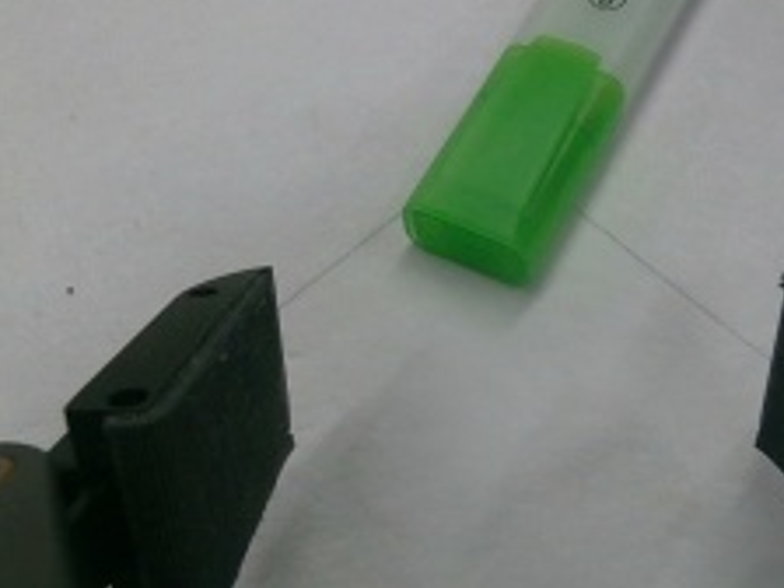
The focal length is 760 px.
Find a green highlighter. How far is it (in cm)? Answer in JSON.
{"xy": [495, 201], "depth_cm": 12.3}
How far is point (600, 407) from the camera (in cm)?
12.1
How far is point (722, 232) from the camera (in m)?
0.134
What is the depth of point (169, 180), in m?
0.143
